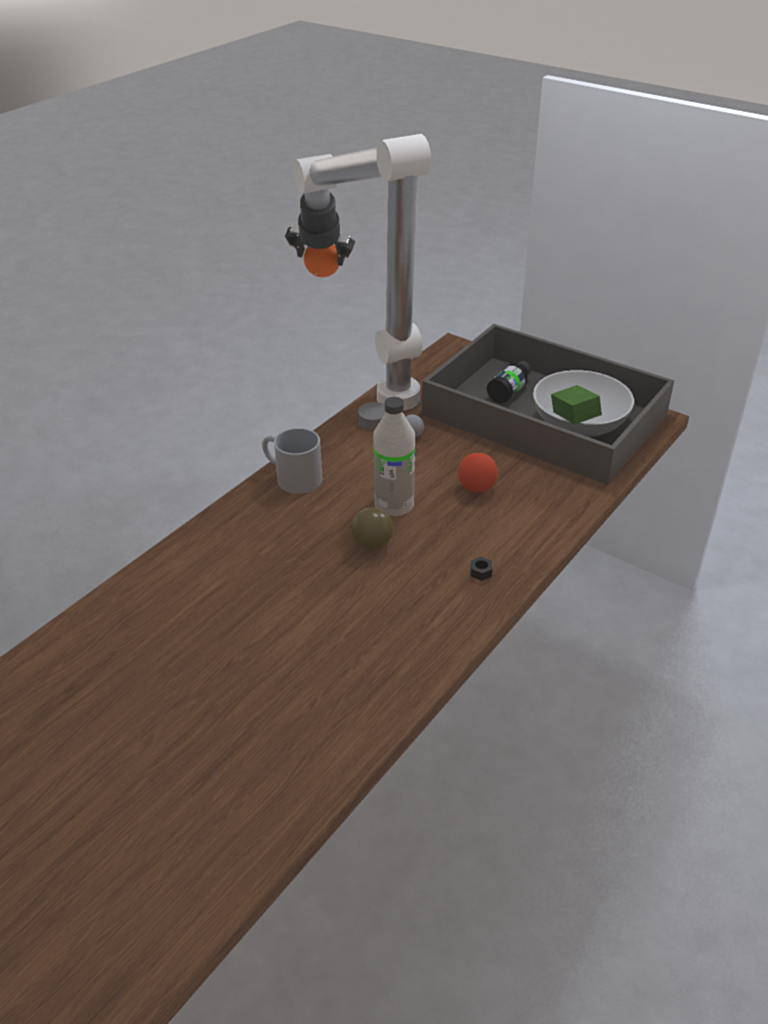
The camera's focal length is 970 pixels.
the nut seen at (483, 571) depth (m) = 1.46
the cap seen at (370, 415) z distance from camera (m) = 1.78
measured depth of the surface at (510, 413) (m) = 1.69
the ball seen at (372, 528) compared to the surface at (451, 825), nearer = ball seen at (372, 528)
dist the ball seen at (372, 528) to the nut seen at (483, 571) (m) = 0.18
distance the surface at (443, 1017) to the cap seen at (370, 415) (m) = 1.07
